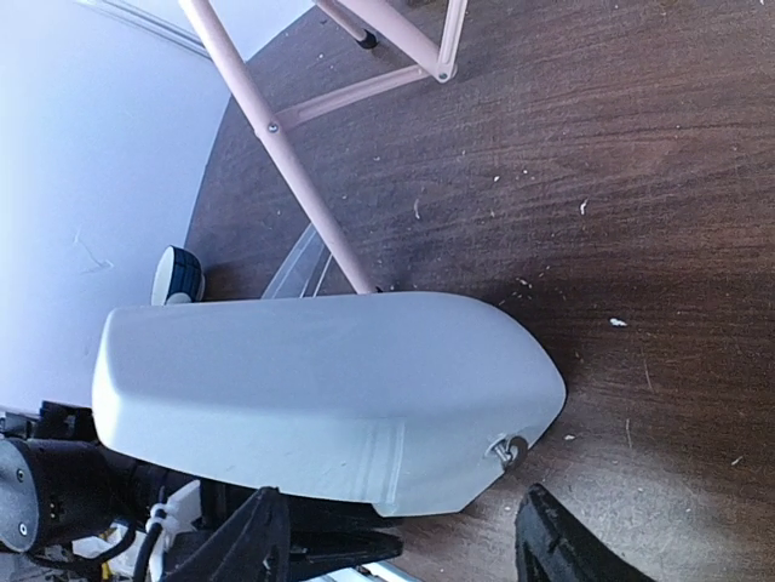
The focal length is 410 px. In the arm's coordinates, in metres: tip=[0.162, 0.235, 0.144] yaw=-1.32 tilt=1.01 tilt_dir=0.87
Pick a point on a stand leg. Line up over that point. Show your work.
Stand leg: at (233, 69)
Spot straight below the gripper: (579, 458)
Gap right in the image ≈ -0.074 m
Gap up in the image ≈ 0.185 m
Image right, in the arm's axes = (cos(yaw), sin(yaw)) = (cos(-1.32), sin(-1.32)) = (0.248, -0.969)
Image up, in the arm's axes = (-sin(yaw), cos(yaw)) = (0.969, 0.248)
Move = gap right × image right + gap up × image up = -0.074 × (0.248, -0.969) + 0.185 × (0.969, 0.248) = (0.161, 0.118) m
Goal = tip + move = (0.162, 0.235) + (0.161, 0.118) = (0.323, 0.353) m
Length of the move = √(0.161² + 0.118²) = 0.200 m
Already lined up (within 0.02 m)? 0.200 ≥ 0.02, so no
